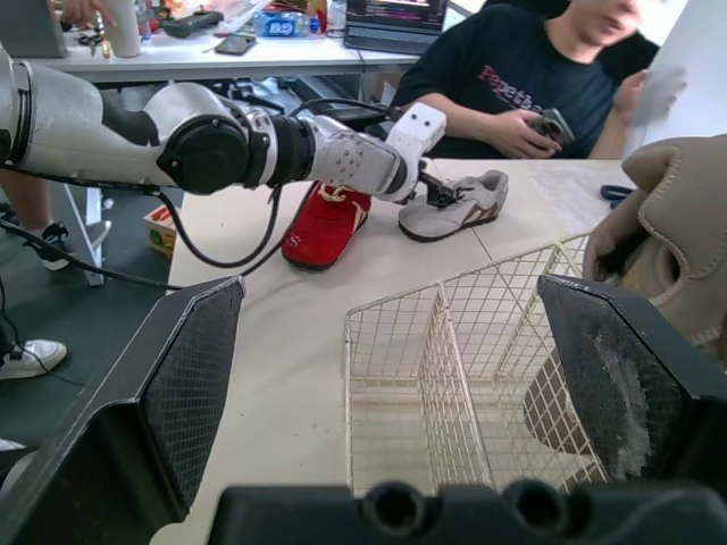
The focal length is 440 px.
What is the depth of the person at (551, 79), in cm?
88.0
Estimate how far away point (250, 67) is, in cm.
113.4
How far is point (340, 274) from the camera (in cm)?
51.2
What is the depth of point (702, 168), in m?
0.158
